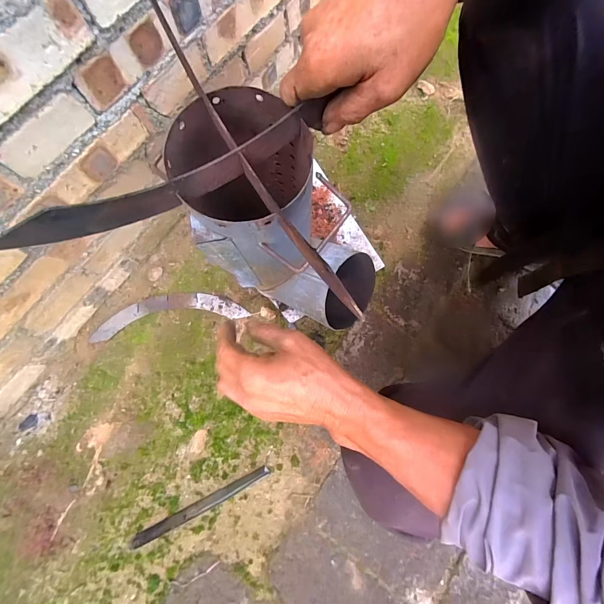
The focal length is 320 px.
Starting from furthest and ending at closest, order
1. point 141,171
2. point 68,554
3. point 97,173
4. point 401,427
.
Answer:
point 68,554
point 141,171
point 97,173
point 401,427

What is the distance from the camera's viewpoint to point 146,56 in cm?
41.4

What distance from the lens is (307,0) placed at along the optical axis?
59.2cm

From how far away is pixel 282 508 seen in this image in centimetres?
57.9

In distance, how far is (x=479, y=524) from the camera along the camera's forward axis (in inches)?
8.84

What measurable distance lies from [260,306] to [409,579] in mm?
544

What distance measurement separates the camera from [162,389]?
627 millimetres

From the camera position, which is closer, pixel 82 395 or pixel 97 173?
pixel 97 173

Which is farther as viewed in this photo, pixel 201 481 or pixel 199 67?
pixel 201 481

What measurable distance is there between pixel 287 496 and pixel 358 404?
0.410m

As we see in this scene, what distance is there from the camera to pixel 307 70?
20.0 cm

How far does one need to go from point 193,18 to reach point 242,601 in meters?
0.898

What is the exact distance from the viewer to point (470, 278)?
2.077ft

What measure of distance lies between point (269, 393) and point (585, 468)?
278mm

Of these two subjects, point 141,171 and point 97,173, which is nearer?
point 97,173

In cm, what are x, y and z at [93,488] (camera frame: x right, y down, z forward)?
(-35.9, 32.6, 59.5)

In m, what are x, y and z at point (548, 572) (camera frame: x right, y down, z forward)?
(0.163, 0.177, 0.201)

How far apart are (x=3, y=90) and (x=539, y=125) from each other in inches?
22.00

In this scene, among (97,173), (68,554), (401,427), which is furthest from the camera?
(68,554)

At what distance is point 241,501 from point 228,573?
4.28 inches

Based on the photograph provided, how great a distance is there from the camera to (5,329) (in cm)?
50.1

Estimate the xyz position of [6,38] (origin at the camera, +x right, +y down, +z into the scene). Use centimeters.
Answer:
(-26.6, -23.9, 30.2)

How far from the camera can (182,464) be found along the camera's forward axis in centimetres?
60.2
